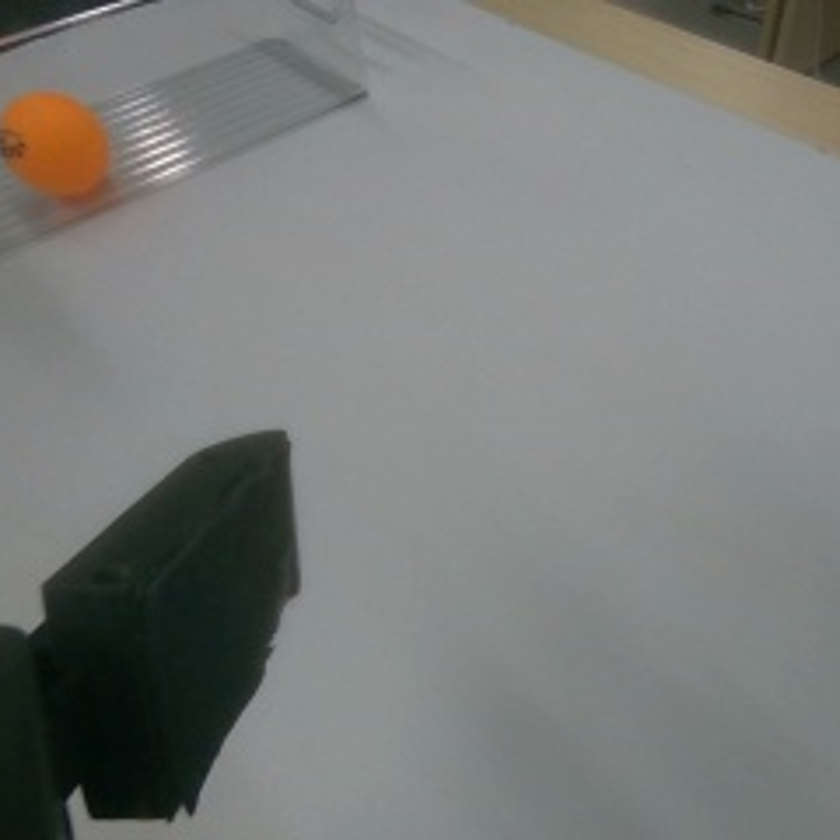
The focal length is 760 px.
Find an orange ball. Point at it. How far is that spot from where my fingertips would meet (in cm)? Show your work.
Where the fingertips would meet: pixel (573, 464), depth ≈ 11.2 cm
Orange ball: pixel (54, 145), depth ≈ 30.1 cm
Forward = object depth - fingertip depth = 30.1 - 11.2 = 18.9 cm
Right of the fingertips ≈ -19.2 cm
Down from the fingertips ≈ -11.6 cm
Straight-line distance = √(forward² + right² + down²) = √(18.9² + (-19.2)² + (-11.6)²) = 29.3 cm
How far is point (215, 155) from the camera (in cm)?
34.6
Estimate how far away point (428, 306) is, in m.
0.28
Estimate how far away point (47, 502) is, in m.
0.23
